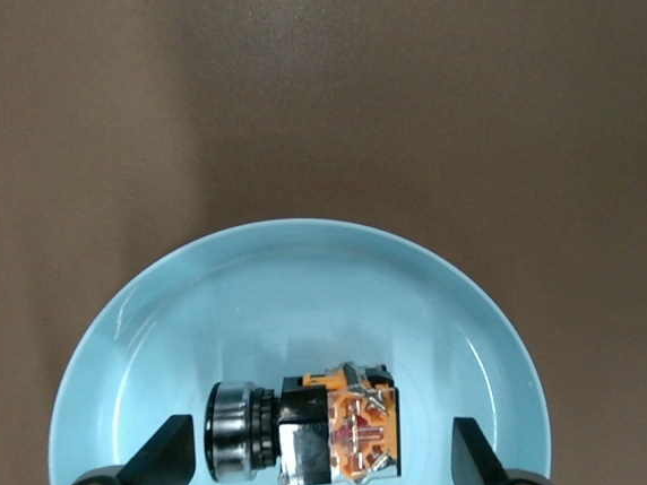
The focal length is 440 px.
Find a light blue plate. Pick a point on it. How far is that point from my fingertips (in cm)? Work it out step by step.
Where the fingertips would meet: at (323, 441), depth ≈ 16.4 cm
Light blue plate: at (262, 302), depth ≈ 17.0 cm
Forward = object depth − fingertip depth = 17.0 − 16.4 = 0.6 cm
Right of the fingertips ≈ -2.4 cm
Down from the fingertips ≈ -5.2 cm
Straight-line distance = √(forward² + right² + down²) = √(0.6² + (-2.4)² + (-5.2)²) = 5.8 cm
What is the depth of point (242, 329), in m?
0.171
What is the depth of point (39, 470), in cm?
17.8
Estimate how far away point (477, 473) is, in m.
0.119
